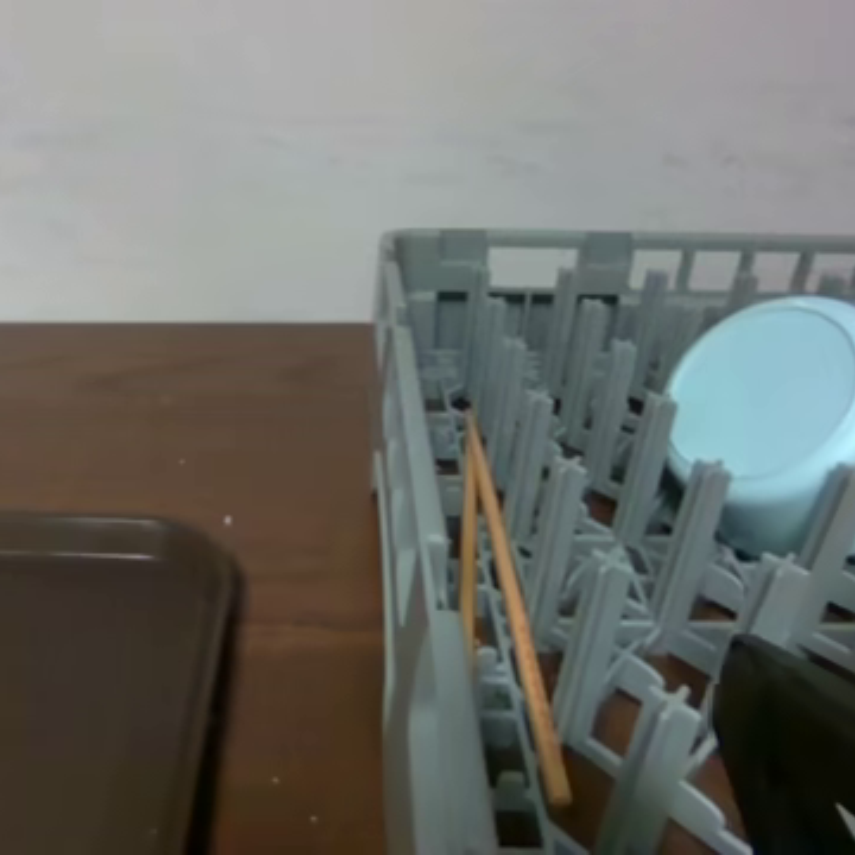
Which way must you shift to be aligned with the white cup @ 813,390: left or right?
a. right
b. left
a
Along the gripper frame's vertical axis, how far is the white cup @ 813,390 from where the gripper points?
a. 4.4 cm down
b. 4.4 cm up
a
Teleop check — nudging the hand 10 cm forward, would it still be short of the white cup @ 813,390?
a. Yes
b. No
a
